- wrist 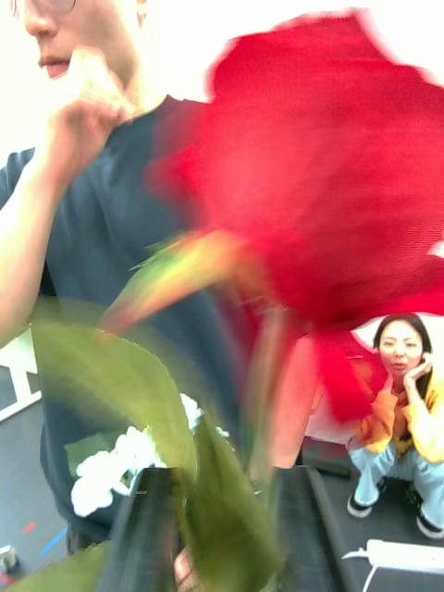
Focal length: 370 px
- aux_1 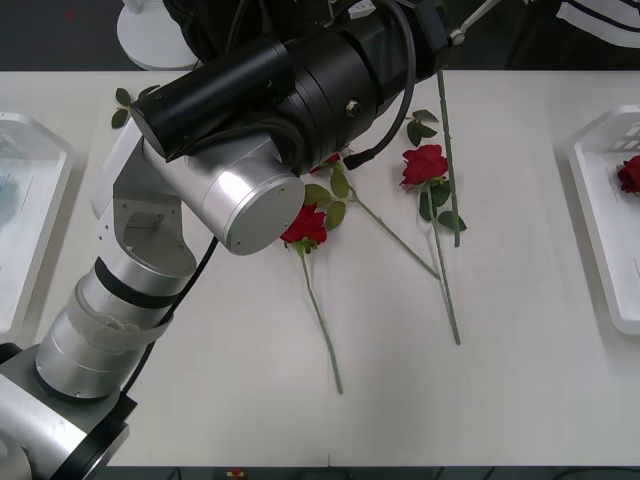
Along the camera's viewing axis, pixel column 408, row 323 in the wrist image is 1.3 m out.
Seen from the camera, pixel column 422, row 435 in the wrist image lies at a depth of 1.3 m.
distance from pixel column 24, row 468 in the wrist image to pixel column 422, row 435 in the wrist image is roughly 1.9 m
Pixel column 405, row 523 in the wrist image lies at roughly 1.4 m from the camera.
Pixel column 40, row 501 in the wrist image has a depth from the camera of 1.7 m.
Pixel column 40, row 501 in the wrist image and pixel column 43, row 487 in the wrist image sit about 0.1 m from each other.
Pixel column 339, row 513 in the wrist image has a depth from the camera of 1.5 m.
